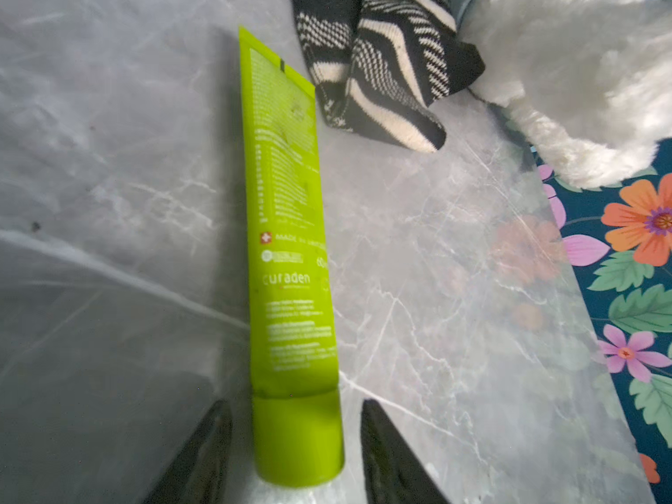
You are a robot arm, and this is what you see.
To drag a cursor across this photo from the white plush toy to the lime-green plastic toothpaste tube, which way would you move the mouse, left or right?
Left

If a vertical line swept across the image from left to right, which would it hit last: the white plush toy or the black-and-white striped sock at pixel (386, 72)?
The white plush toy

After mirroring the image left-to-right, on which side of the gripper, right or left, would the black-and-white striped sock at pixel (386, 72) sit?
Left

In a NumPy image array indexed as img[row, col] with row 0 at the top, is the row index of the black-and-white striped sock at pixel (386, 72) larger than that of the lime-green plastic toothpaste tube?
No

